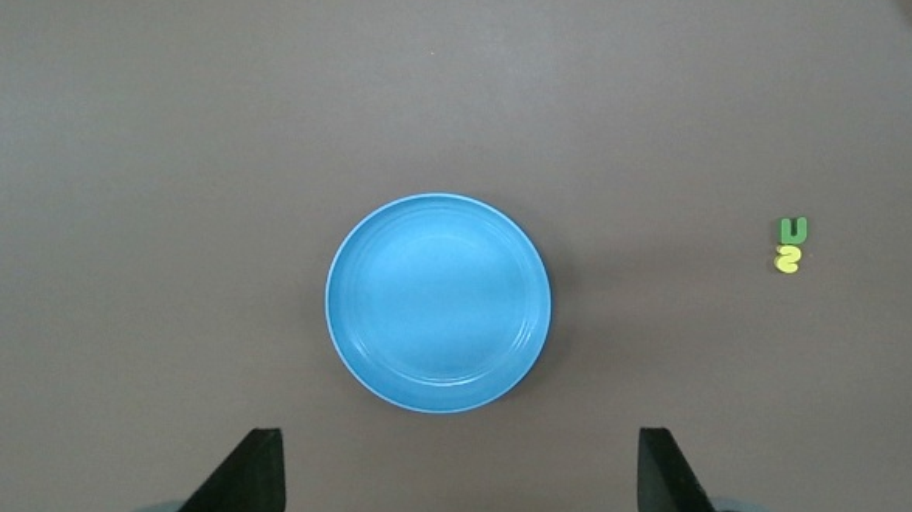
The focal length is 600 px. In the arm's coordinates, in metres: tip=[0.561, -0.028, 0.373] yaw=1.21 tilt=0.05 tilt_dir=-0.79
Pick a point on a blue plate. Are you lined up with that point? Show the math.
Blue plate: pixel (436, 304)
Spot straight below the gripper: (499, 226)
Error right in the image ≈ -0.059 m
Error up in the image ≈ -0.071 m
Image right, in the arm's axes = (cos(yaw), sin(yaw)) = (cos(1.21), sin(1.21)) = (0.353, 0.936)
Image up, in the arm's axes = (-sin(yaw), cos(yaw)) = (-0.936, 0.353)
Move = error right × image right + error up × image up = -0.059 × (0.353, 0.936) + (-0.071) × (-0.936, 0.353) = (0.046, -0.080) m
New position = tip + move = (0.561, -0.028) + (0.046, -0.080) = (0.607, -0.108) m
Length of the move = √(0.046² + (-0.080)²) = 0.092 m
Lined up (within 0.02 m)? 0.092 ≥ 0.02, so no
